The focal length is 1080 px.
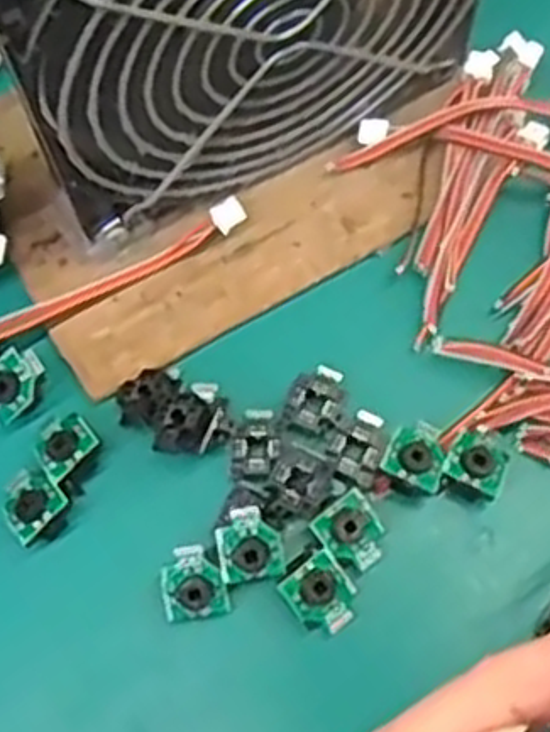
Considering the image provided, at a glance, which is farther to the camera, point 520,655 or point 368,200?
point 368,200

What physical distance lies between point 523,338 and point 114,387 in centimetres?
10.7

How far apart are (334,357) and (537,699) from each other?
0.404 feet

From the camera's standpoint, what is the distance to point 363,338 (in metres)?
0.288

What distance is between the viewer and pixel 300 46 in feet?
0.820

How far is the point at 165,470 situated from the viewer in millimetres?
274

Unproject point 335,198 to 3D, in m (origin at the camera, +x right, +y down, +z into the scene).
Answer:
(0.017, -0.047, 0.298)

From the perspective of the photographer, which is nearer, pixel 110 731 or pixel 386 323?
pixel 110 731

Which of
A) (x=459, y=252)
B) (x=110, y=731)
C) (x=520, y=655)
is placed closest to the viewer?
(x=520, y=655)

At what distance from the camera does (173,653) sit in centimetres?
26.3

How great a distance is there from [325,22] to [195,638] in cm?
14.9

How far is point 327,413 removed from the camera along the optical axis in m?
0.276

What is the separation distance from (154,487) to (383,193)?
102 mm

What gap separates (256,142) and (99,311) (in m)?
0.062

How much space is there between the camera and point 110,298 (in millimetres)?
291

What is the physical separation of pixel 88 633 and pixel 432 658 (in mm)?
82

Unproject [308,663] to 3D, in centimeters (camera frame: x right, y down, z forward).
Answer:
(0.8, 6.9, 26.0)

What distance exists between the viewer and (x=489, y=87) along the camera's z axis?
0.299 metres

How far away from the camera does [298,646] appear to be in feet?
0.858

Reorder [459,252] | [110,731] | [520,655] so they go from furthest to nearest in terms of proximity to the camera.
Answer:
[459,252] → [110,731] → [520,655]

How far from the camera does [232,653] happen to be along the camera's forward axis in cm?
26.2

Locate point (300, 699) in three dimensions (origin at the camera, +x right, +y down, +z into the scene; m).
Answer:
(0.006, 0.077, 0.259)

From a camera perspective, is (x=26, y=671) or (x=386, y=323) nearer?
(x=26, y=671)
